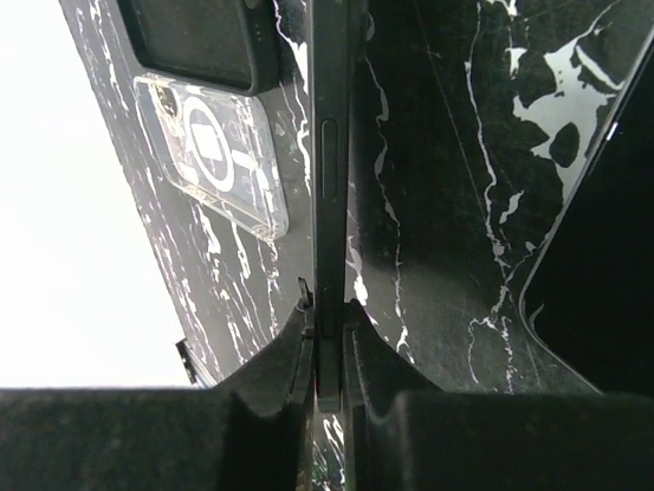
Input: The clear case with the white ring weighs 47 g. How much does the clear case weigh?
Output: The clear case weighs 47 g.
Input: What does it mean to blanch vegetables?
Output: Boil briefly, then cool in ice water
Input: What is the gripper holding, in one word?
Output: Phone
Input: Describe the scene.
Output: A black gripper holds a slim dark phone edge-on above a dark marble-patterned surface with pale veins. A clear phone case with a white ring and a black case lie to the left, and a flat device with a dark screen is at the right. Beyond the surface's left edge is a bright white area.
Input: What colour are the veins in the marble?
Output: White
Input: How far would I have to move to get from the thin black slab at <330, 162> to the glossy black slab at <632, 256> in a straight line?
Output: 6.5 centimeters
